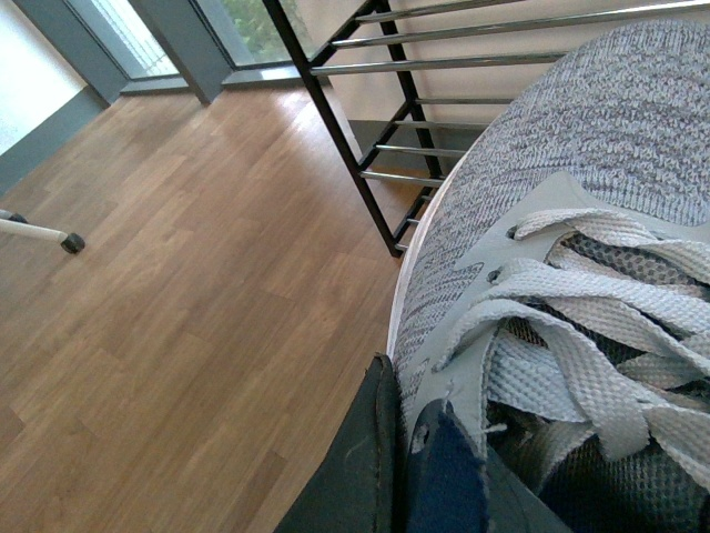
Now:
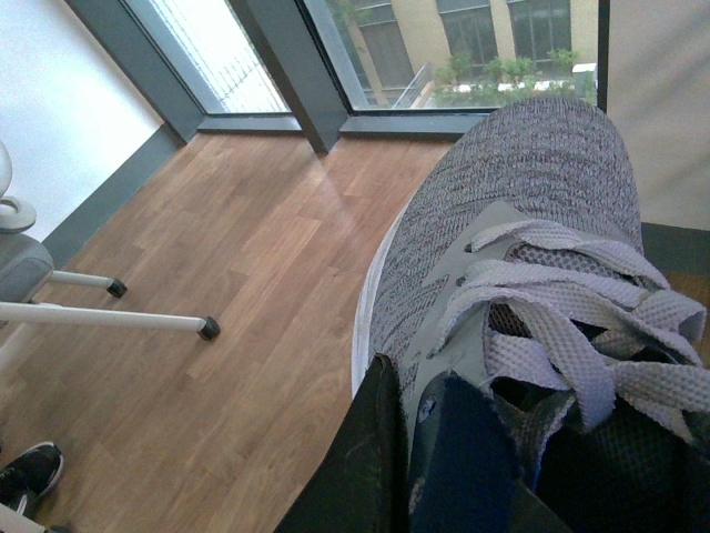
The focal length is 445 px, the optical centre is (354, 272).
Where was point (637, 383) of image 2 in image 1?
on the gripper
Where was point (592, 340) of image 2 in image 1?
on the gripper
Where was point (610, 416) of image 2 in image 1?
on the gripper
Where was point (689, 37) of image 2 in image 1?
out of view
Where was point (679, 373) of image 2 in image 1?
on the gripper
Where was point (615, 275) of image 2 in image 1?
on the gripper
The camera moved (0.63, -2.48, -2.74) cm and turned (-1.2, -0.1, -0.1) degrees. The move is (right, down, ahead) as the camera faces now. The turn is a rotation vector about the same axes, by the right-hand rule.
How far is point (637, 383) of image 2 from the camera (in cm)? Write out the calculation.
Same point in image 1: it moves with the camera, so can't triangulate
Estimated depth ≈ 7.4 cm
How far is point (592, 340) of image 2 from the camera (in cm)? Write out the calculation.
Same point in image 1: it moves with the camera, so can't triangulate
Estimated depth ≈ 8.2 cm
